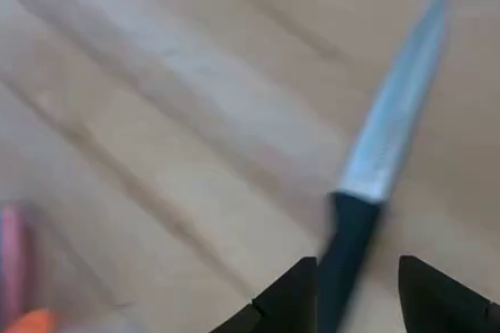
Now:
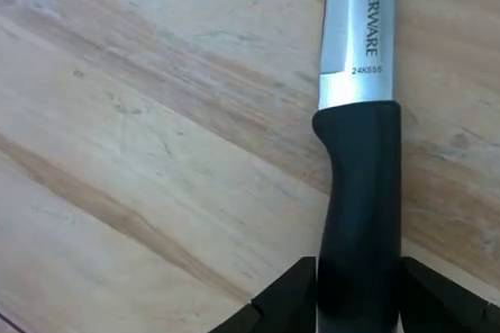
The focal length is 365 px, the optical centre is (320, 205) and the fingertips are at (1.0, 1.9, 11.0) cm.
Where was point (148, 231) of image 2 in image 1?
[199, 238]
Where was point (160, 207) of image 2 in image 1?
[208, 225]
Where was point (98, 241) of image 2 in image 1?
[159, 239]
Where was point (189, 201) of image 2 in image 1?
[227, 226]
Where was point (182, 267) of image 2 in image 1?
[215, 263]
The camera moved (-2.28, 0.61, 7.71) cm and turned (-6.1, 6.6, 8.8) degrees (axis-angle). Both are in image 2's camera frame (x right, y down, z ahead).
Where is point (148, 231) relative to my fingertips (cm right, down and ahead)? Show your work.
Same point in image 1: (199, 238)
Lens distortion: small
Corrected for the turn = (199, 238) rotated by (6.1, -6.6, -8.8) degrees = (155, 222)
Shift in y = 222 − 231 = -9 px, too small to triangulate
Depth ≈ 9.8 cm
Right of the camera = (x − centre x) × depth ÷ focal length = (148 − 320) × 9.8 ÷ 365 = -4.6 cm
Down from the camera = (y − centre y) × depth ÷ focal length = (231 − 205) × 9.8 ÷ 365 = 0.7 cm
Offset = (right, down, depth) − fingertips = (-4.6, 0.7, 9.8) − (1.0, 1.9, 11.0) = (-5.6, -1.2, -1.2) cm
Between the fingers? no
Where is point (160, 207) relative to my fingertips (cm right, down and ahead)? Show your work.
Same point in image 1: (208, 225)
Lens distortion: small
Corrected for the turn = (208, 225) rotated by (6.1, -6.6, -8.8) degrees = (162, 207)
Shift in x = 162 − 160 = 2 px, too small to triangulate
Depth ≈ 9.6 cm
Right of the camera = (x − centre x) × depth ÷ focal length = (160 − 320) × 9.6 ÷ 365 = -4.2 cm
Down from the camera = (y − centre y) × depth ÷ focal length = (207 − 205) × 9.6 ÷ 365 = 0.1 cm
Offset = (right, down, depth) − fingertips = (-4.2, 0.1, 9.6) − (1.0, 1.9, 11.0) = (-5.2, -1.8, -1.4) cm
Between the fingers? no
